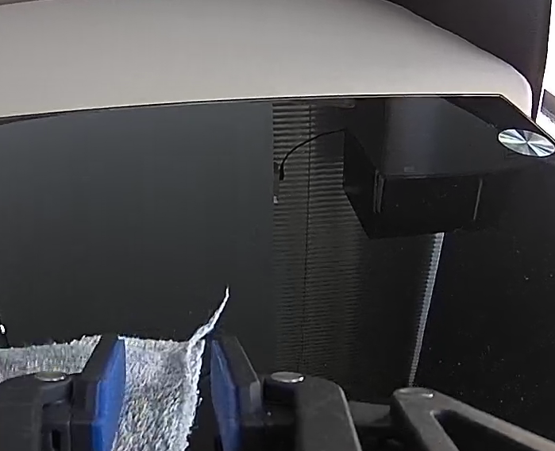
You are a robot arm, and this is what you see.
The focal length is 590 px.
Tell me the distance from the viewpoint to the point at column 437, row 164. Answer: about 34.2 centimeters
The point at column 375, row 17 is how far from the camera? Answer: about 92.6 centimeters
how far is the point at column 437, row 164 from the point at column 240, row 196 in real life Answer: about 12.1 centimeters
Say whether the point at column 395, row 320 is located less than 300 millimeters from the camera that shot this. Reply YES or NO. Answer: YES
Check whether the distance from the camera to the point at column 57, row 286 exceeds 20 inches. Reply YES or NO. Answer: NO
